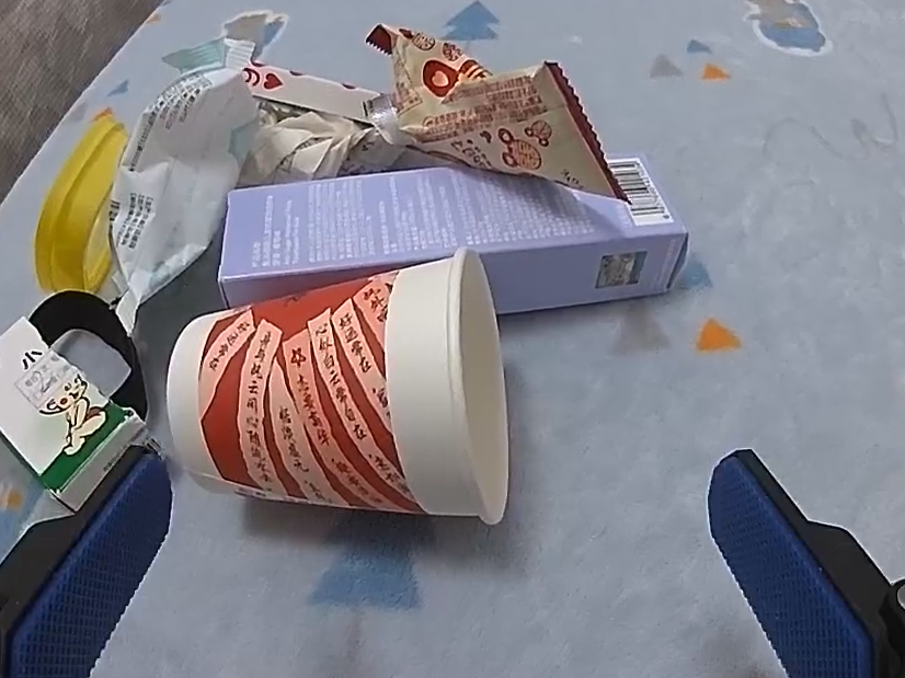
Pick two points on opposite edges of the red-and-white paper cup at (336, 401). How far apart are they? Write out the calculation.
Real size ≈ 5.4 cm
Edges: (323, 287), (348, 506)
Size in pixels = √((348 - 323)² + (506 - 287)²) = 220 px
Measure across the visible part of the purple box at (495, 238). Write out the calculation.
Real size ≈ 15.0 cm
Edges: (221, 251), (686, 230)
Size in pixels = √((686 - 221)² + (251 - 230)²) = 465 px
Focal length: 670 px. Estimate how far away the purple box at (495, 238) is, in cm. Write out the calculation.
Depth = focal length × real size / size in pixels = 670 × 15.0 / 465 = 21.6 cm
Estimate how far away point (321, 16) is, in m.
0.409
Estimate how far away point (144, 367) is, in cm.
23.1
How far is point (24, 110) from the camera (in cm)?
62.2
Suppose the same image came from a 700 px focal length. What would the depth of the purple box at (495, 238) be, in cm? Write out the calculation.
Depth = focal length × real size / size in pixels = 700 × 15.0 / 465 = 22.6 cm
